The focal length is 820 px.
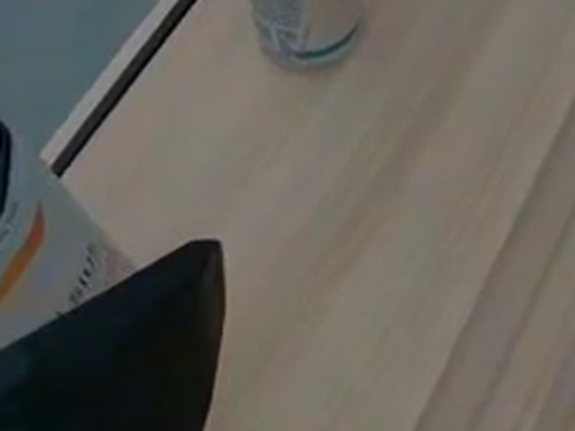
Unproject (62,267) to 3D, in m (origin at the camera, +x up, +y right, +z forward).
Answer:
(-0.014, -0.064, 0.252)

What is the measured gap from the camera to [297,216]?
37.6 centimetres

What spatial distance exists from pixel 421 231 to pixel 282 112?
0.090m

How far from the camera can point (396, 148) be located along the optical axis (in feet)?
1.257

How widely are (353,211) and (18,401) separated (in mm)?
312

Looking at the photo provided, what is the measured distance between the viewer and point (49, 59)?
58.40 inches

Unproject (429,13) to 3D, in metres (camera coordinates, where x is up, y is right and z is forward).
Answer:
(0.104, 0.073, 0.410)

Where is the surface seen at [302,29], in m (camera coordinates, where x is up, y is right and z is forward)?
(0.087, 0.008, 0.379)

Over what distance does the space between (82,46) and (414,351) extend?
126.0 cm

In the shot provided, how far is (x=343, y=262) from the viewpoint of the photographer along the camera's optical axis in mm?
365

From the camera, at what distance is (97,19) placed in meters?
1.504

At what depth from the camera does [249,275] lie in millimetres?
368

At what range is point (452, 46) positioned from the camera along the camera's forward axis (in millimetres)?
401

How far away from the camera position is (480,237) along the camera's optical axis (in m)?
0.362

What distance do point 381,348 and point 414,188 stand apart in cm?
7.5

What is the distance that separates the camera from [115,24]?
1497 millimetres

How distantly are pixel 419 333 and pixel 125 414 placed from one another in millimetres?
285
